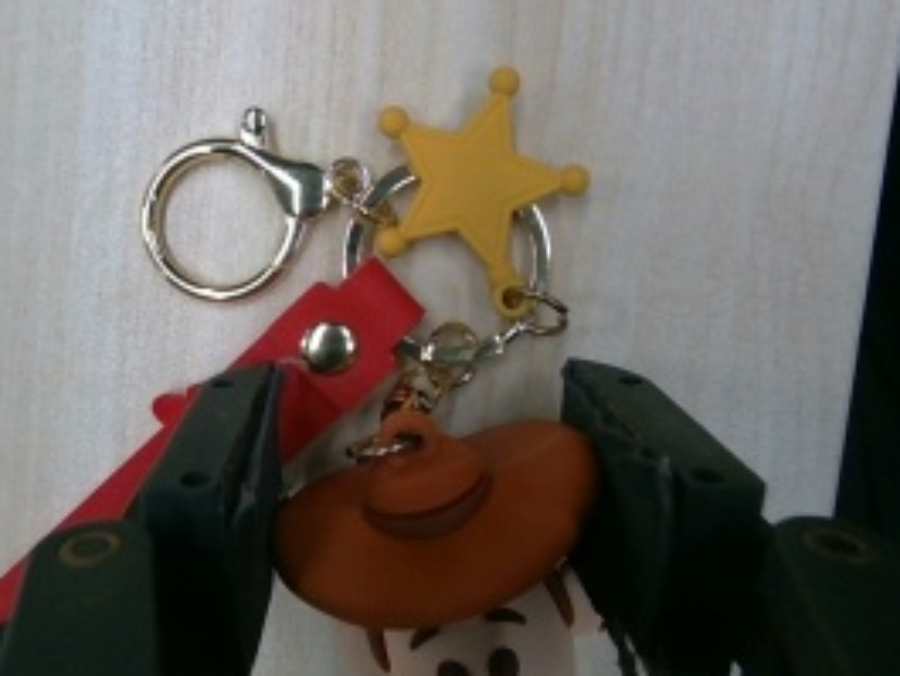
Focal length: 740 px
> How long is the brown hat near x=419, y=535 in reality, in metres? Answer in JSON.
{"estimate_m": 0.032}
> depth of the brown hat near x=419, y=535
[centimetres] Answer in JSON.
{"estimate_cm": 7.5}
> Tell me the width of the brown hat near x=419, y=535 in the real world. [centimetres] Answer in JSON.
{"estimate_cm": 2.1}
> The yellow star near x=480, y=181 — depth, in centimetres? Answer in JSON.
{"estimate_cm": 10.3}
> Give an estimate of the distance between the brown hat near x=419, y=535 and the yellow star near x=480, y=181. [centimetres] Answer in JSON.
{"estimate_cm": 5.3}
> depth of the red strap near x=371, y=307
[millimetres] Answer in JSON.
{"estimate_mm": 105}
